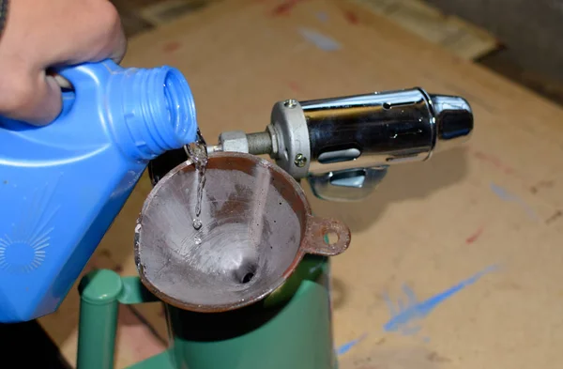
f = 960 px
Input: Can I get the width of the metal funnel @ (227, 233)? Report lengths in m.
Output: 0.092
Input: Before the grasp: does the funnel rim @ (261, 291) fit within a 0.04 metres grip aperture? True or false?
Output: False.
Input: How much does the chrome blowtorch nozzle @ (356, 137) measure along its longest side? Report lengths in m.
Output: 0.164
